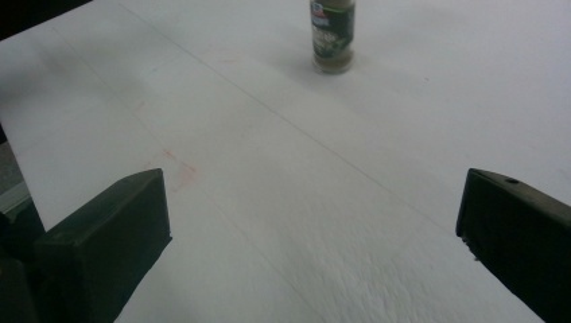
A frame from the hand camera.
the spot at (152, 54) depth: 0.34 m
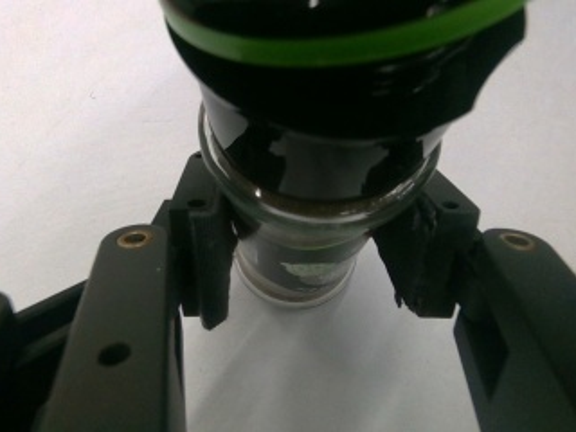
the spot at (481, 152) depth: 0.16 m
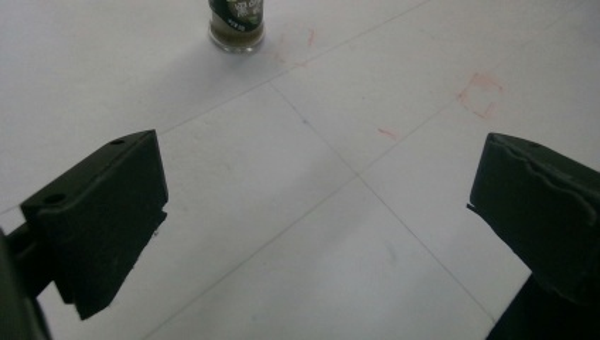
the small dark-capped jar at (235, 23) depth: 0.21 m
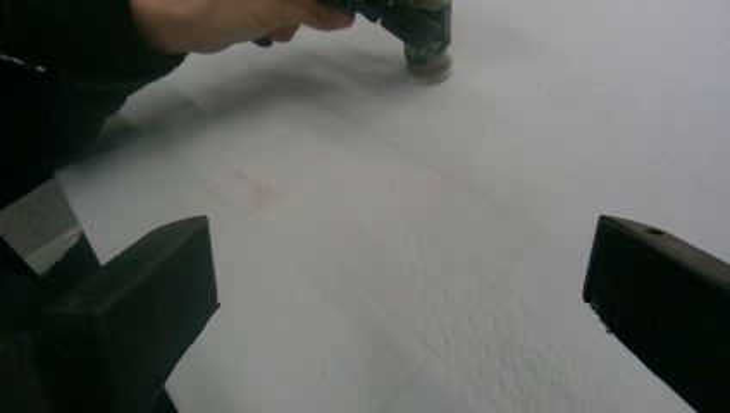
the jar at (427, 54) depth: 0.29 m
